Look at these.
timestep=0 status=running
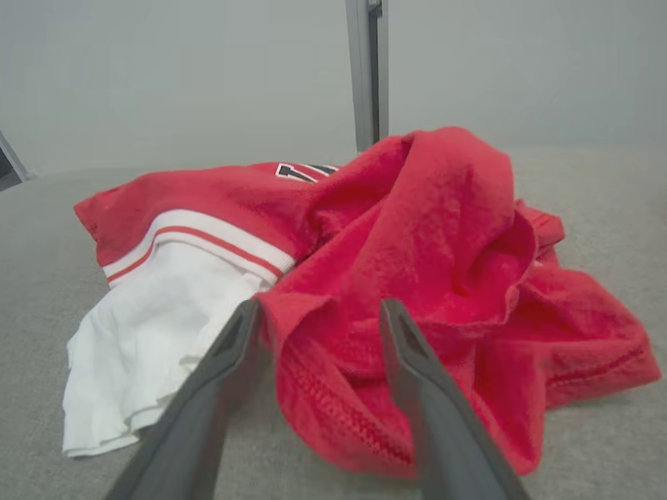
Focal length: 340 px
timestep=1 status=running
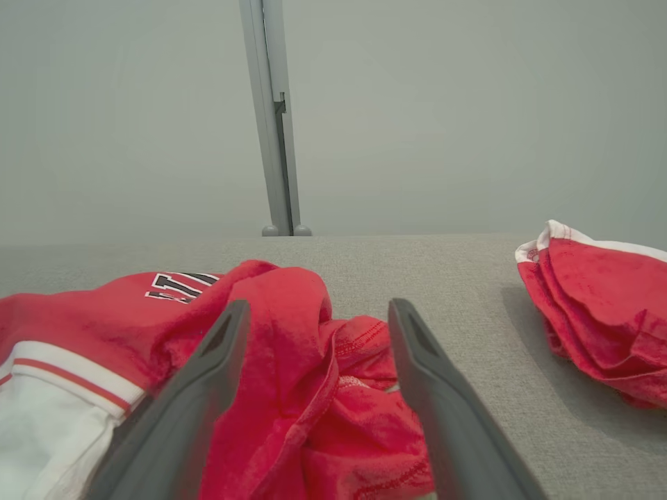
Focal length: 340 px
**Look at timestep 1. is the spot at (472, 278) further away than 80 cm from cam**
no

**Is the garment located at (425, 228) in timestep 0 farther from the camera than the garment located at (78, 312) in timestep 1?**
no

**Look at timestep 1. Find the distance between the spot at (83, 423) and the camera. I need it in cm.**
14.3

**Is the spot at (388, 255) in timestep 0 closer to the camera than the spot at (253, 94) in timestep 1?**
yes

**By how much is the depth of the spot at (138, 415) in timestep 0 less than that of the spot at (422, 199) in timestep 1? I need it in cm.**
60.4

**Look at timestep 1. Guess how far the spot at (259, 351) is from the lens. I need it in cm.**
15.2

